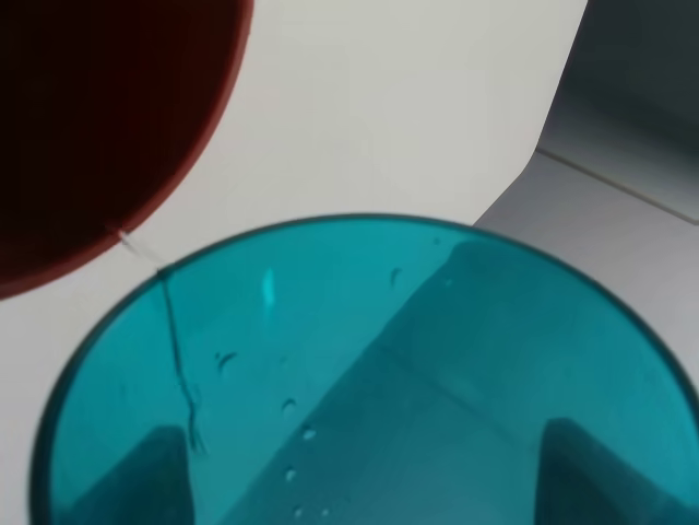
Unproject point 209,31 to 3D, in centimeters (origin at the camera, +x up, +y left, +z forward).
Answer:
(4.2, 2.6, 12.1)

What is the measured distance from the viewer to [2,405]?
0.226 meters

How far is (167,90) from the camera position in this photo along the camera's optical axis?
0.127 metres

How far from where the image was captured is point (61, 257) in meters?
0.105

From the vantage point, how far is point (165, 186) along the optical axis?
0.115 metres

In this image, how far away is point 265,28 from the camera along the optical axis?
0.766 ft

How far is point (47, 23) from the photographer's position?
6.12 inches

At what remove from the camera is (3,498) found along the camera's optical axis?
251mm

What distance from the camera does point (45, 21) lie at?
0.155 m

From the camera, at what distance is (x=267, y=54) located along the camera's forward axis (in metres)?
0.240
